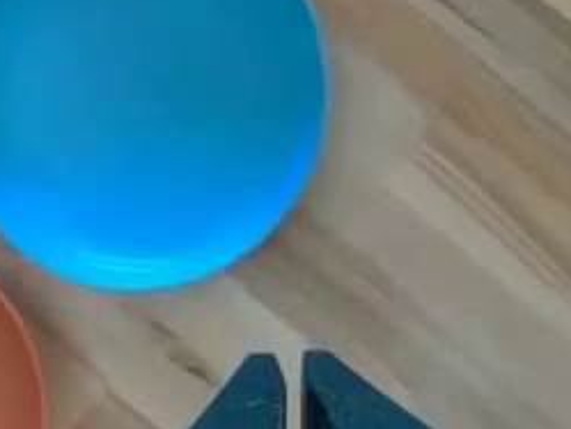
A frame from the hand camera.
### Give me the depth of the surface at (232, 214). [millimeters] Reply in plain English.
It's roughly 386 millimetres from the lens.

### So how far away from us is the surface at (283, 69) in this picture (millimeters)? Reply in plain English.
Maybe 380 millimetres.

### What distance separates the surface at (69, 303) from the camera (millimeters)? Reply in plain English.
That's 409 millimetres.

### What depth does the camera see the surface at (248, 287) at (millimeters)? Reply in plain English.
I'd estimate 399 millimetres.

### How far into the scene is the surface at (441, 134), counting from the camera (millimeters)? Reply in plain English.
Approximately 389 millimetres.

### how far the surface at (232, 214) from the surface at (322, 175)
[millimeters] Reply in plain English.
Looks like 51 millimetres.

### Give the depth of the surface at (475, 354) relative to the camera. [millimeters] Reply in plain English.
Approximately 387 millimetres.

